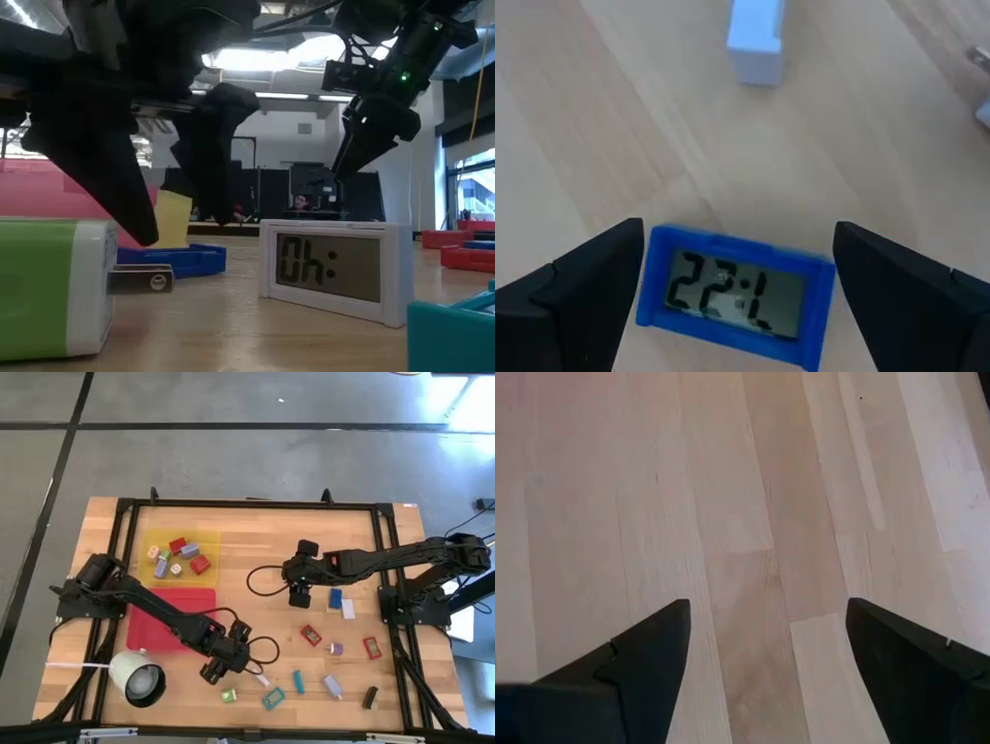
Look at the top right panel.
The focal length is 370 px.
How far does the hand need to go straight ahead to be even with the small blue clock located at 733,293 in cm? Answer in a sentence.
Only counting the approach direction, the small blue clock located at 733,293 is forward of the fingertip plane by 0.8 centimetres.
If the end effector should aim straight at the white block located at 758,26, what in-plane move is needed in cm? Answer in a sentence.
In its own frame, the gripper should go toward the white block located at 758,26 by 0.6 centimetres to the right and 5.9 centimetres up.
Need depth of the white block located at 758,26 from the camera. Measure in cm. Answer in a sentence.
The white block located at 758,26 appears at a camera distance of 10.7 centimetres.
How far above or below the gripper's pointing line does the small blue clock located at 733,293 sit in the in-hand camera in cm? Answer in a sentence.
The up/down offset of the small blue clock located at 733,293 from the tool axis, in the gripper's frame, is 2.7 centimetres down.
